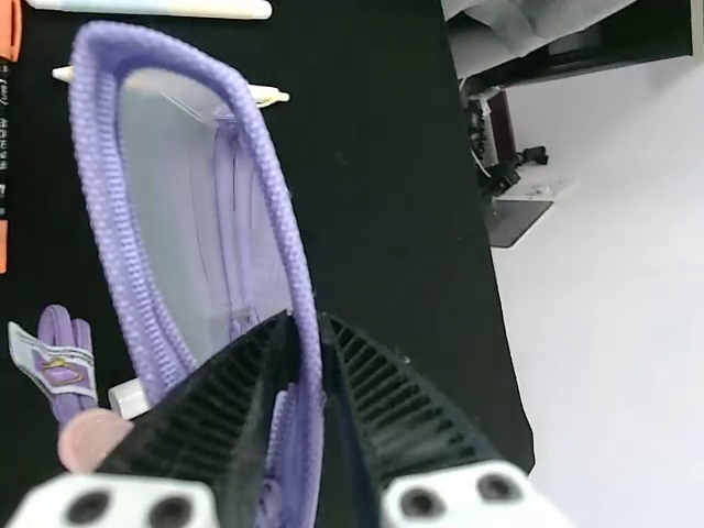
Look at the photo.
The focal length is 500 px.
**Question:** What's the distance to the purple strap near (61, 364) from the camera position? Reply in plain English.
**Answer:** The purple strap near (61, 364) is at a depth of 26.5 cm.

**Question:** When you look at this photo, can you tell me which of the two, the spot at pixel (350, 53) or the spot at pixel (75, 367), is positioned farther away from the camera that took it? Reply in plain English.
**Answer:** Measured from the camera, the farther of the spot at pixel (350, 53) and the spot at pixel (75, 367) is the spot at pixel (350, 53).

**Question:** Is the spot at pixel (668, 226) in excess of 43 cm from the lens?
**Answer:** yep

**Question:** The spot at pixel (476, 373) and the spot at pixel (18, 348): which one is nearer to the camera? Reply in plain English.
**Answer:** The spot at pixel (476, 373) and the spot at pixel (18, 348) differ in depth, and the closer of them is the spot at pixel (18, 348).

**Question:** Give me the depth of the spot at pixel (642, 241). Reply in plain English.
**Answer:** The spot at pixel (642, 241) has a depth from the camera of 93.1 cm.

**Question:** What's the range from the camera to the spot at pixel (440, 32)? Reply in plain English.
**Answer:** The image puts the spot at pixel (440, 32) at a depth of 47.4 cm.

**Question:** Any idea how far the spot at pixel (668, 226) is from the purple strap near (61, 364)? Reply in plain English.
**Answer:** Straight-line distance, the spot at pixel (668, 226) to the purple strap near (61, 364): 101.2 cm.

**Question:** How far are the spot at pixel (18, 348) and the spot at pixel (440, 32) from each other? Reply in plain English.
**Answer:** The vector from the spot at pixel (18, 348) to the spot at pixel (440, 32) has a length of 42.7 cm.

